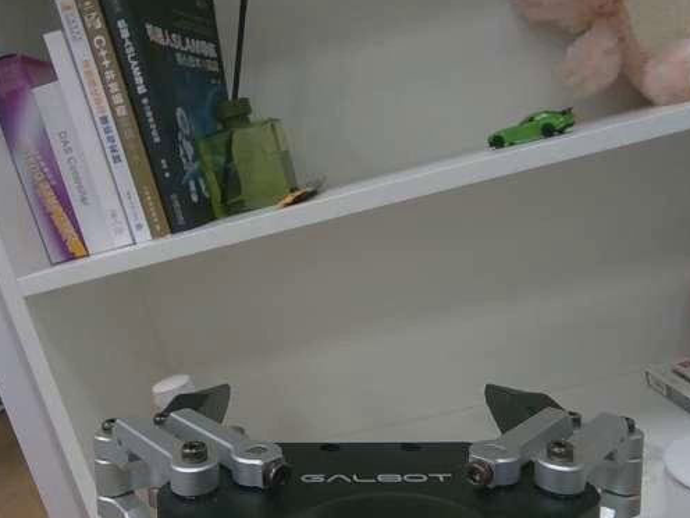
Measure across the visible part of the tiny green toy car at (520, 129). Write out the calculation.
Actual size ≈ 7.7 cm
Opposite edges: (490, 137), (574, 117)
Apparent size = sqrt((574 - 490)^2 + (137 - 117)^2) = 86 px
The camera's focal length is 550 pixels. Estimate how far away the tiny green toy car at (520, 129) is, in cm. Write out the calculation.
Depth = focal length * actual size / apparent size = 550 * 7.7 / 86 = 49.2 cm
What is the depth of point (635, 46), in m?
0.566
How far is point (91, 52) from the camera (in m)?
0.506
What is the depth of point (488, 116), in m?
0.673
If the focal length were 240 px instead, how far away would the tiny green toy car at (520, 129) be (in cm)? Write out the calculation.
Depth = focal length * actual size / apparent size = 240 * 7.7 / 86 = 21.5 cm
